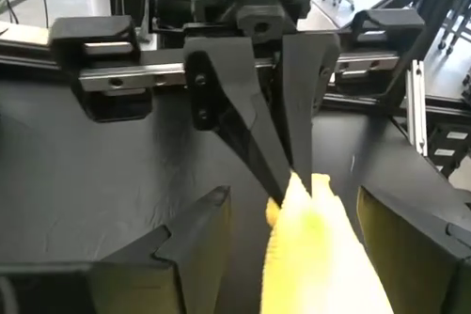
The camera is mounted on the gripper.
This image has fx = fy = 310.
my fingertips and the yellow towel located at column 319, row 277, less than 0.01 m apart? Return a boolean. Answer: False
